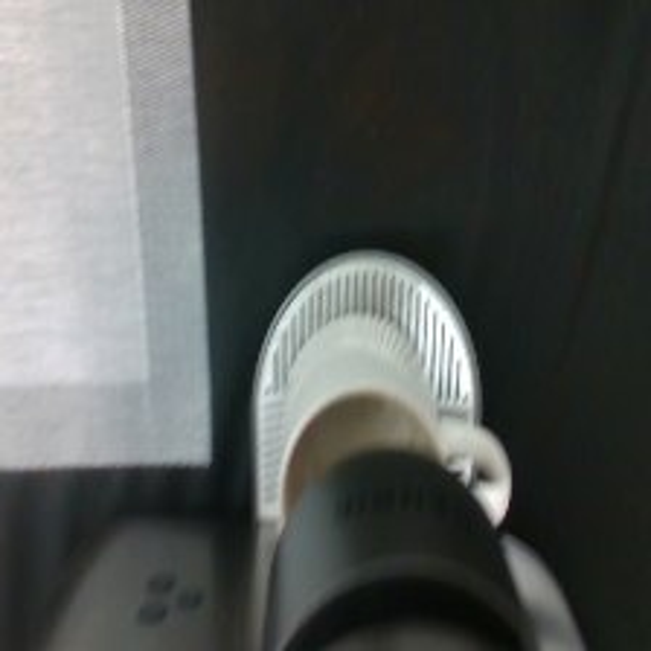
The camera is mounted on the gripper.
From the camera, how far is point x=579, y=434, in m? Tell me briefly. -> About 0.494 metres from the camera.
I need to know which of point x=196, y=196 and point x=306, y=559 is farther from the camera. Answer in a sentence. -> Point x=196, y=196, it's more distant.
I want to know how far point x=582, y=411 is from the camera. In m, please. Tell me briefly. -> Around 0.491 metres.
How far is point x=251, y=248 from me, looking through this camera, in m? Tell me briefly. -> 0.471 metres, roughly.
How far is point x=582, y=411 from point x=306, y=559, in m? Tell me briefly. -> About 0.300 metres apart.
